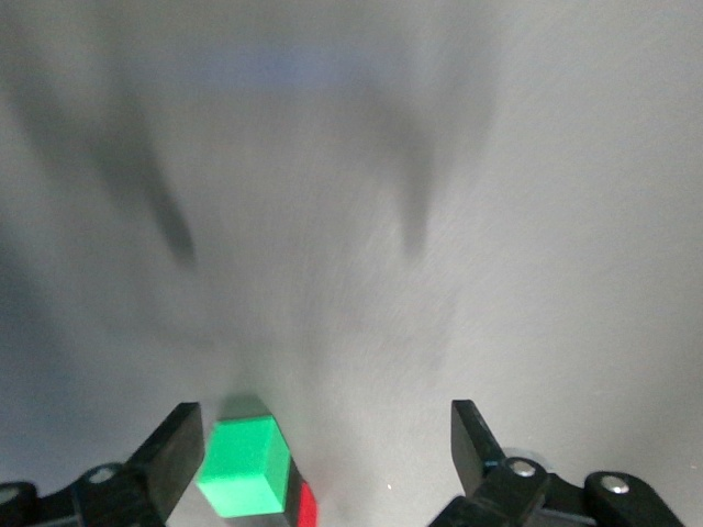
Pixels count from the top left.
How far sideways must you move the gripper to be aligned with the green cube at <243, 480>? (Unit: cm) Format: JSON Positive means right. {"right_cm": -4.5}
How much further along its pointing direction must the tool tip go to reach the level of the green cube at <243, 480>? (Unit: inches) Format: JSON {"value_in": 1.7}
